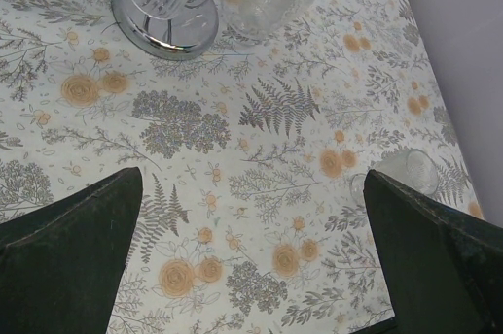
**Question:** Estimate depth: the floral cloth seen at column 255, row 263.
**Answer:** The floral cloth sits about 18.5 in away.

